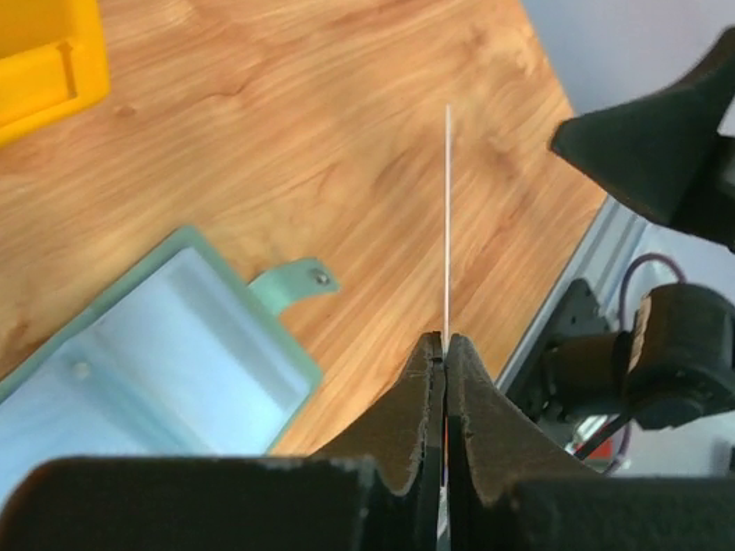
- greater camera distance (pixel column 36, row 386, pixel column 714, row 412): pixel column 714, row 412
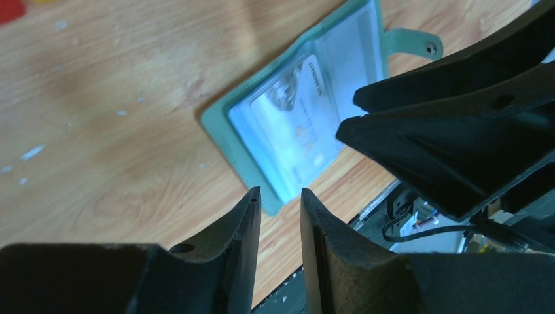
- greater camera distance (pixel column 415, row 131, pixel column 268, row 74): pixel column 268, row 74
